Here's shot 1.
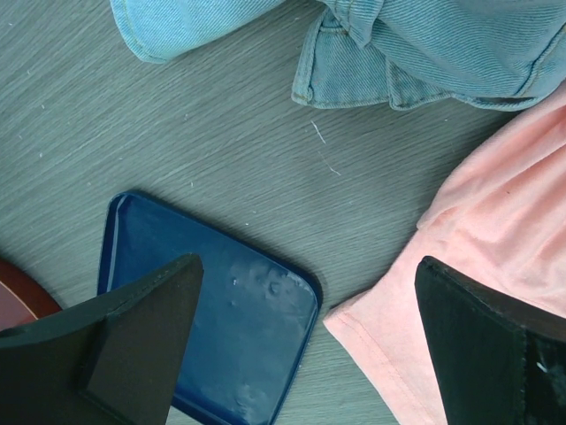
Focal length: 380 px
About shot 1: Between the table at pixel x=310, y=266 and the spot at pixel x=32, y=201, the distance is 10.7 inches.
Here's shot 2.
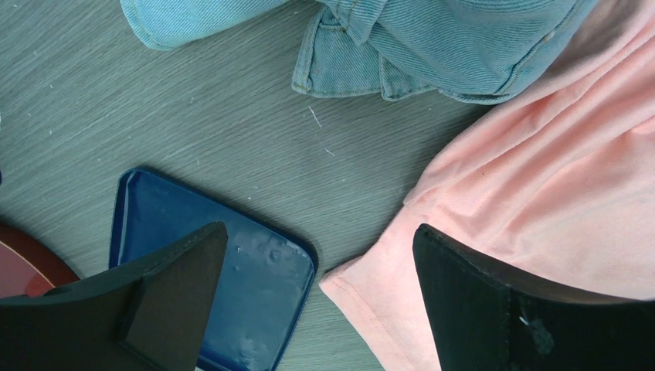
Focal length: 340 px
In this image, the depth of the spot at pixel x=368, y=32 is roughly 5.6 inches.
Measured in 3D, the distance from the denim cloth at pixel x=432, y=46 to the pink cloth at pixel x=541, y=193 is 4.9 inches.
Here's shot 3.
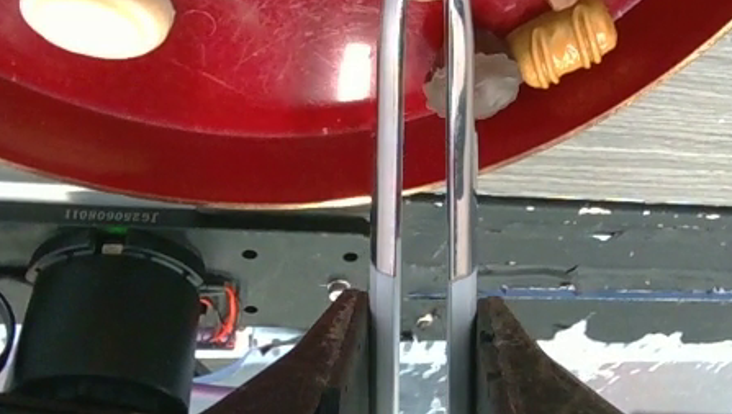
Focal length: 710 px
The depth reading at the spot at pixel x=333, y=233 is 11.3 inches.
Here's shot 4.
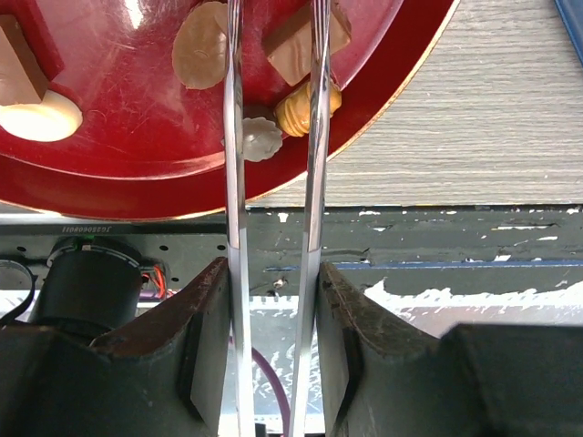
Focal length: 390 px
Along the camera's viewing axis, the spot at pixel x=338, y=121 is 7.5 inches out.
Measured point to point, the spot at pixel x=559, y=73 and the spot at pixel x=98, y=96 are 8.9 inches apart.
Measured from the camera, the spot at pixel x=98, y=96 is 7.5 inches away.
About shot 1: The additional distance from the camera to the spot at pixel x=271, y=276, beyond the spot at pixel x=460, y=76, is 5.1 inches.
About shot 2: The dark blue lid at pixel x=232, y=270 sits 11.6 inches from the camera.
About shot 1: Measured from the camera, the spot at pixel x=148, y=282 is 4.5 inches away.
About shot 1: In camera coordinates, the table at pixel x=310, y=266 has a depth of 10.6 inches.
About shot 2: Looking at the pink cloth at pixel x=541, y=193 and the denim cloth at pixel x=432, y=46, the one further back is the pink cloth.
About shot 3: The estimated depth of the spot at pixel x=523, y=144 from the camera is 8.8 inches.
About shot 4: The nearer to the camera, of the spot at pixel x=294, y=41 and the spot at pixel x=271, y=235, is the spot at pixel x=294, y=41.
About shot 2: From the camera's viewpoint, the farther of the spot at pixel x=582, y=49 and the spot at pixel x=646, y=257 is the spot at pixel x=646, y=257.
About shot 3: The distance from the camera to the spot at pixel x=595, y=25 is 8.0 inches.
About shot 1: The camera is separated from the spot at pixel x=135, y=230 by 12.7 inches.
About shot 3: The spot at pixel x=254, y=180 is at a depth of 9.6 inches.
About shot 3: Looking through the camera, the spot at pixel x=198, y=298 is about 11.3 inches away.
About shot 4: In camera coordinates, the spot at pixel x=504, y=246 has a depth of 11.9 inches.
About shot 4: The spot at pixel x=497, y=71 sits 7.6 inches from the camera.
